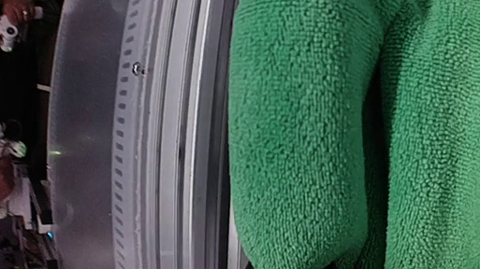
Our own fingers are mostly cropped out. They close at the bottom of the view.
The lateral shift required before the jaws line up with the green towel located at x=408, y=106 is thirty-two millimetres to the right.
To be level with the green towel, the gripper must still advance thirteen millimetres.
